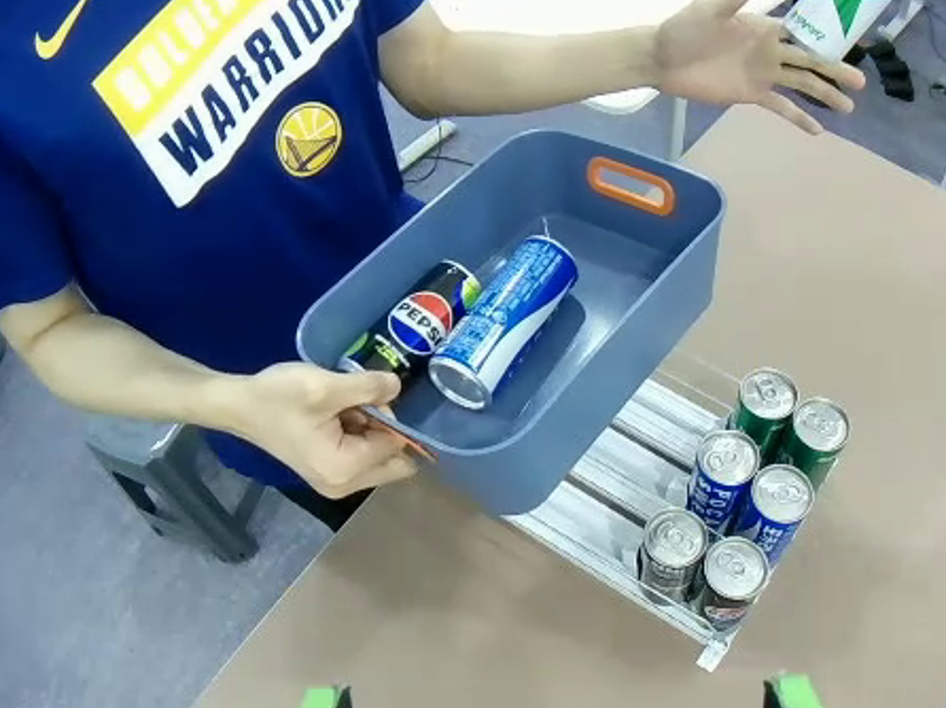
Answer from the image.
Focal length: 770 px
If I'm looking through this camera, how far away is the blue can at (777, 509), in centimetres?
Approx. 59.1 cm.
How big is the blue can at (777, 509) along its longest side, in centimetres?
Approx. 6.9 cm.
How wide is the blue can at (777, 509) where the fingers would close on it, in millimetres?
Approx. 47 mm.
